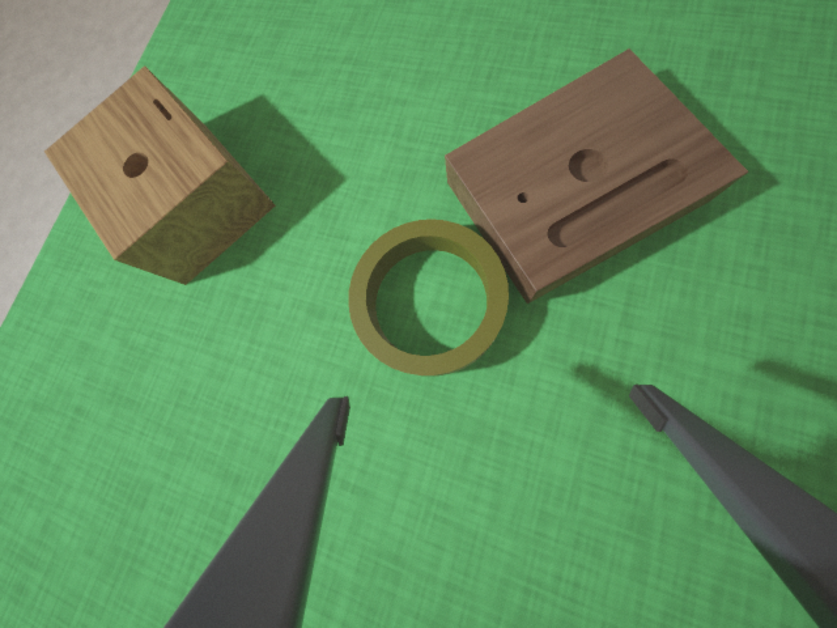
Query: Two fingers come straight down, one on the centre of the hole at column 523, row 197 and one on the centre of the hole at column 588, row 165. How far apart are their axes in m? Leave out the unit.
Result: 0.04
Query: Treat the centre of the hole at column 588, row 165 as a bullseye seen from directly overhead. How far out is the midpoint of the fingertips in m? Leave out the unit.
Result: 0.15
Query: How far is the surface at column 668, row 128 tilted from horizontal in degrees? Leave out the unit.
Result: 0
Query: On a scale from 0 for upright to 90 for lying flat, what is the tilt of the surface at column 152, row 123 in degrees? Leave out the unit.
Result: 90
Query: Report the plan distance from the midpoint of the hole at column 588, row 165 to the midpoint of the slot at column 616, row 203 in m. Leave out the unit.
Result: 0.03
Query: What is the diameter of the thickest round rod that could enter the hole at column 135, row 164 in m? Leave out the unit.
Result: 0.02
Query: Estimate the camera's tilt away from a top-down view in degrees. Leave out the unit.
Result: 14
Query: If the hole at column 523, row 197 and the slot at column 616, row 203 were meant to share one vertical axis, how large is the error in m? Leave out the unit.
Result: 0.05
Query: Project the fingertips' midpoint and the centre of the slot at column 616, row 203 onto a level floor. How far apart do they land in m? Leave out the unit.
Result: 0.13
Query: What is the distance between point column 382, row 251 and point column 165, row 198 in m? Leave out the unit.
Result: 0.14
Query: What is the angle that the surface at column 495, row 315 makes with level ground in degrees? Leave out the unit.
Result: 0
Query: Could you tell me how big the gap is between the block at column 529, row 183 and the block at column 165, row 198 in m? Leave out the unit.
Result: 0.13
